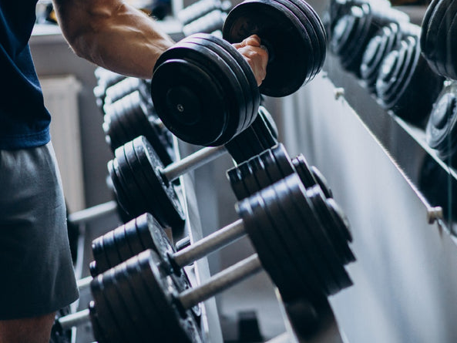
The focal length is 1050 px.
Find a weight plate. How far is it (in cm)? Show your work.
Position in the image: (294, 235)
Opposite edges: (270, 187), (324, 292)
Apparent size = sqrt((324 - 270)^2 + (292 - 187)^2) = 118 px
Physical size: about 17.0 cm
Distance = focal length * physical size / apparent size = 1050 * 17.0 / 118 = 151.3 cm
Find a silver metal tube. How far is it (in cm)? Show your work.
Position in the image: (220, 281)
Opposite edges: (180, 303), (259, 260)
Apparent size = sqrt((259 - 180)^2 + (303 - 260)^2) = 90 px
Physical size: about 13.6 cm
Distance = focal length * physical size / apparent size = 1050 * 13.6 / 90 = 158.7 cm
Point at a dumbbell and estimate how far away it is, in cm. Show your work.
Position in the image: (243, 189)
Opposite edges: (92, 247), (324, 178)
Apparent size = sqrt((324 - 92)^2 + (247 - 178)^2) = 242 px
Physical size: about 40.2 cm
Distance = focal length * physical size / apparent size = 1050 * 40.2 / 242 = 174.4 cm
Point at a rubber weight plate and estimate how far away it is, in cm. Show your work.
Position in the image: (275, 41)
Opposite edges: (246, 0), (302, 85)
Apparent size = sqrt((302 - 246)^2 + (85 - 0)^2) = 102 px
Physical size: about 17.2 cm
Distance = focal length * physical size / apparent size = 1050 * 17.2 / 102 = 177.1 cm
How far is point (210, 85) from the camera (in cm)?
153.9
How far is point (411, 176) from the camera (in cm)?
190.3
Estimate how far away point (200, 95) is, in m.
1.553
